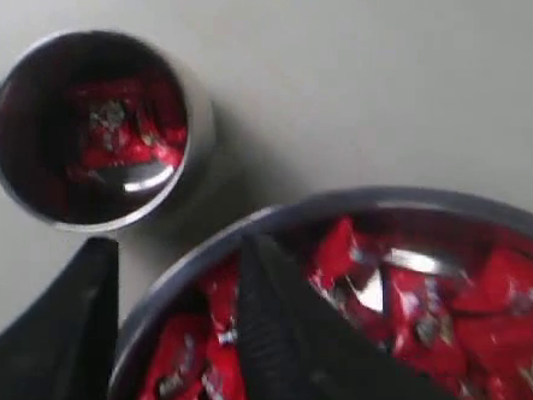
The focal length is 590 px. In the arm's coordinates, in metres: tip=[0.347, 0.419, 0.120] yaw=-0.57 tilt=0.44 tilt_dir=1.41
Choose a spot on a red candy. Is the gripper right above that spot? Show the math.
Red candy: at (177, 365)
Where the gripper would land: (232, 211)
Offset right in the image ≈ -0.019 m
Offset up in the image ≈ -0.056 m
Image right, in the arm's axes = (cos(yaw), sin(yaw)) = (cos(-0.57), sin(-0.57)) = (0.842, -0.540)
Image up, in the arm's axes = (-sin(yaw), cos(yaw)) = (0.540, 0.842)
Move = offset right · image right + offset up · image up = -0.019 · (0.842, -0.540) + (-0.056) · (0.540, 0.842) = (-0.046, -0.037) m
New position = tip + move = (0.347, 0.419) + (-0.046, -0.037) = (0.301, 0.382) m
Distance to move = √((-0.046)² + (-0.037)²) = 0.059 m
Lined up (within 0.02 m)? 0.059 ≥ 0.02, so no
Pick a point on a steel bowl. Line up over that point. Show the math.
Steel bowl: at (33, 134)
Where the gripper would land: (232, 211)
Offset right in the image ≈ -0.066 m
Offset up in the image ≈ 0.030 m
Image right, in the arm's axes = (cos(yaw), sin(yaw)) = (cos(-0.57), sin(-0.57)) = (0.842, -0.540)
Image up, in the arm's axes = (-sin(yaw), cos(yaw)) = (0.540, 0.842)
Move = offset right · image right + offset up · image up = -0.066 · (0.842, -0.540) + 0.030 · (0.540, 0.842) = (-0.039, 0.061) m
New position = tip + move = (0.347, 0.419) + (-0.039, 0.061) = (0.308, 0.480) m
Distance to move = √((-0.039)² + 0.061²) = 0.072 m
Lined up to begin with (within 0.02 m)? 0.072 ≥ 0.02, so no
